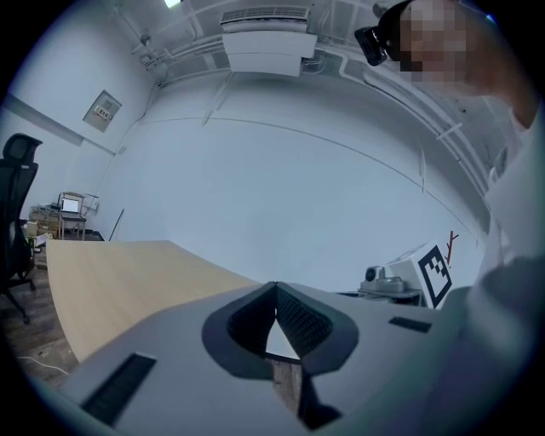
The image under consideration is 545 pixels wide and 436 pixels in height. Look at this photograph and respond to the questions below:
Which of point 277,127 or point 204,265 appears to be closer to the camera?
point 204,265

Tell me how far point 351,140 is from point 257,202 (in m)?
1.085

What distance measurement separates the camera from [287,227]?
0.982 m

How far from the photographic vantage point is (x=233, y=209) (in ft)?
3.356

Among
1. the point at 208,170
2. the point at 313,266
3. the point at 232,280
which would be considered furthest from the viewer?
the point at 208,170

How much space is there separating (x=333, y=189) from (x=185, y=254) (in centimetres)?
133.7

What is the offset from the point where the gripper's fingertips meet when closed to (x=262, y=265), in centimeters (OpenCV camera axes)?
(-8.8, 31.8, 85.5)

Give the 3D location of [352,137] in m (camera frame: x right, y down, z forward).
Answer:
(0.783, -0.797, 1.031)

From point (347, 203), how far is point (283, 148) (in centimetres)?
72.2

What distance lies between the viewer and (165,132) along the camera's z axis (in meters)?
1.188

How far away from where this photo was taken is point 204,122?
114.0 cm

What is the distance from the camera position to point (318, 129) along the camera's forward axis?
41.59 inches

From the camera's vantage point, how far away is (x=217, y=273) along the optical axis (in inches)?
32.82

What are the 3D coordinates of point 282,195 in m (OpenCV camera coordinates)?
(0.074, -0.179, 1.010)

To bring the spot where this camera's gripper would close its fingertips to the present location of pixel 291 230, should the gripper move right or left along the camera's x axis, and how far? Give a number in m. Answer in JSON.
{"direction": "right", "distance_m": 0.136}

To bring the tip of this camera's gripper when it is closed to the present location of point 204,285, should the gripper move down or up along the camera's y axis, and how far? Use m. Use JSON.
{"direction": "down", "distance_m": 0.333}

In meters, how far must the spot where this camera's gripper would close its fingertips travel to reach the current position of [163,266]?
0.869

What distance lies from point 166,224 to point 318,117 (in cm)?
186.9

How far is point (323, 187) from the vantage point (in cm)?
99.7

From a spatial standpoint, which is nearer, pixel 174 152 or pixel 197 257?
pixel 197 257

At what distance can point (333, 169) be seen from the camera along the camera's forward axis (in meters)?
1.008

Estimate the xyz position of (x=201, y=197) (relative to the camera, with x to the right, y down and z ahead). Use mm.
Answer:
(-640, -185, 1053)

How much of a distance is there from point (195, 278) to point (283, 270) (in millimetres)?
624

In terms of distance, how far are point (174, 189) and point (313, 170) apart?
1.325 metres

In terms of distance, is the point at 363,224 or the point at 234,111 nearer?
the point at 363,224

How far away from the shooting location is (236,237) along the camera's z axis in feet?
3.276

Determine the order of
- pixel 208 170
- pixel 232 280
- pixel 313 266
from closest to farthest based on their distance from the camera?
pixel 232 280
pixel 313 266
pixel 208 170
